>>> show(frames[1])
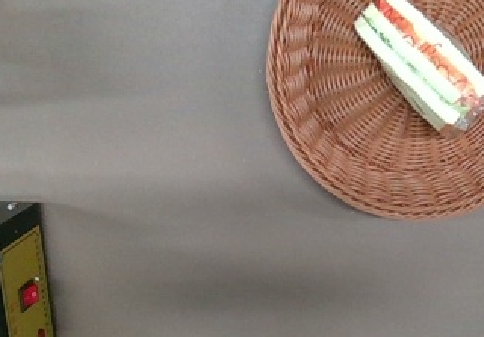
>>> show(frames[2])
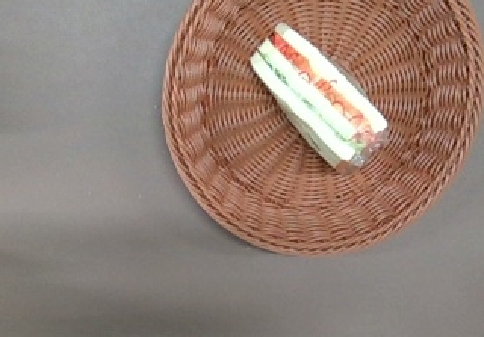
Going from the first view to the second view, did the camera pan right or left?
right
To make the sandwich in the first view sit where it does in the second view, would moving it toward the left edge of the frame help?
yes
